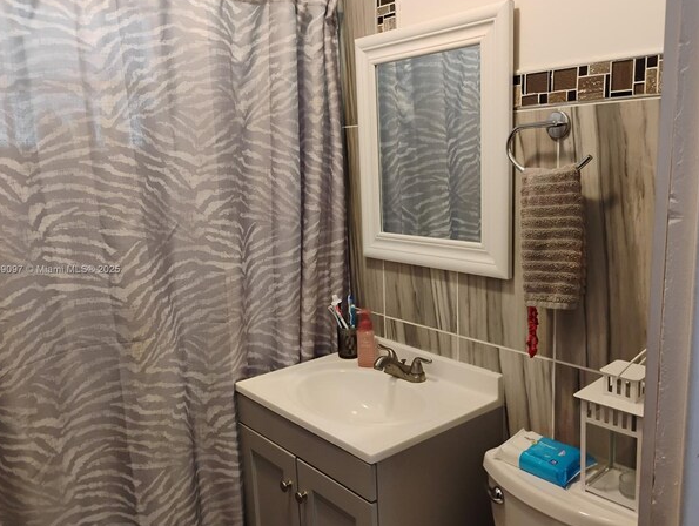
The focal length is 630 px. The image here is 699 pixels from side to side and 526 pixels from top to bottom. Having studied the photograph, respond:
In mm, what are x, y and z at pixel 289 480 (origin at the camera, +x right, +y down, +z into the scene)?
(-158, 573, 1641)

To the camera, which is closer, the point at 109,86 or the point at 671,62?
the point at 671,62

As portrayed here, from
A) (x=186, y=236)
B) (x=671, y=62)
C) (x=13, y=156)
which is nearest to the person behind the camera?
(x=671, y=62)

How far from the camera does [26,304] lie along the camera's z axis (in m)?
1.48

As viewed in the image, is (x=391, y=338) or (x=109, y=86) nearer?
(x=109, y=86)

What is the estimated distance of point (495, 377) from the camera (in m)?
1.60

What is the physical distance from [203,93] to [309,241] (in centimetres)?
52

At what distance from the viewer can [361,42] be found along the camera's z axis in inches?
70.2

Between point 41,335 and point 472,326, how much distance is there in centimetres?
108

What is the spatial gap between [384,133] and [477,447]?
35.2 inches

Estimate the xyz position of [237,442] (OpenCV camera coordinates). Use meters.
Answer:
(-0.33, 0.53, 1.84)

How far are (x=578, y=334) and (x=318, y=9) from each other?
1158mm

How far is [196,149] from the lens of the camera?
1.68m

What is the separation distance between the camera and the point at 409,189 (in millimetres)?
1761

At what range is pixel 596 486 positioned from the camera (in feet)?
4.21

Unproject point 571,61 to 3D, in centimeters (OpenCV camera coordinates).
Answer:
(47, -43, 134)

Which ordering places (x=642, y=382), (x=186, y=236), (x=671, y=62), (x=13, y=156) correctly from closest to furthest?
(x=671, y=62) → (x=642, y=382) → (x=13, y=156) → (x=186, y=236)

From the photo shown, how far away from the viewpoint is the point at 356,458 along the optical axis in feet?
4.57

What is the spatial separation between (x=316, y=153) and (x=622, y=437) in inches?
43.7

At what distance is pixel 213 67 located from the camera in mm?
1677

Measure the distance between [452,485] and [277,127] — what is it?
1073 mm

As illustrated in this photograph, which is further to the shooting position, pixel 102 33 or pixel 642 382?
pixel 102 33

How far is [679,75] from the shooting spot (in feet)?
1.69
